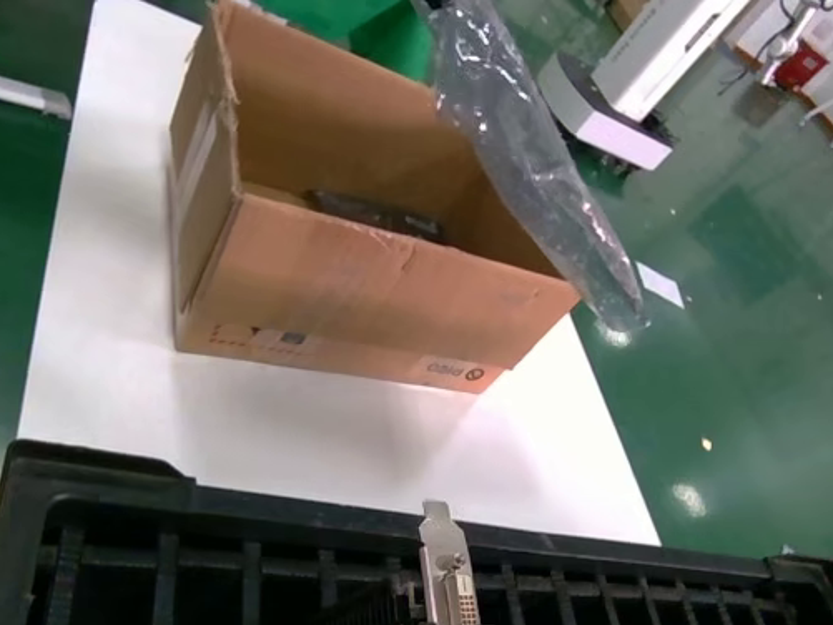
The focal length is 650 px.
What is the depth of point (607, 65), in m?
2.959
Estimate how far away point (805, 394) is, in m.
2.970
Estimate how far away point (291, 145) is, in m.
0.643
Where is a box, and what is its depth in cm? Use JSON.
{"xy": [281, 117], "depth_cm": 61.4}
